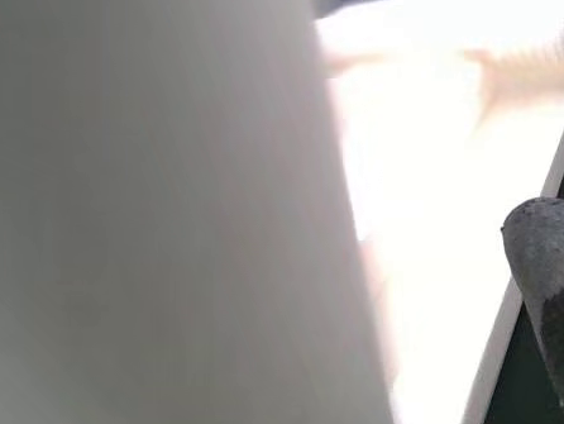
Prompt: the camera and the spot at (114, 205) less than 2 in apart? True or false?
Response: false

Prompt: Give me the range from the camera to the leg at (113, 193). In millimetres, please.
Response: 63 mm

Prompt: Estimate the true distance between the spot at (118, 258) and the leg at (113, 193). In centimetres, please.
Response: 4.4 cm

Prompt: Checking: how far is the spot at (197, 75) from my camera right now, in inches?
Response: 2.9 in

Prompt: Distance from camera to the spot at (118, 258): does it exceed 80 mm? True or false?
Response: true

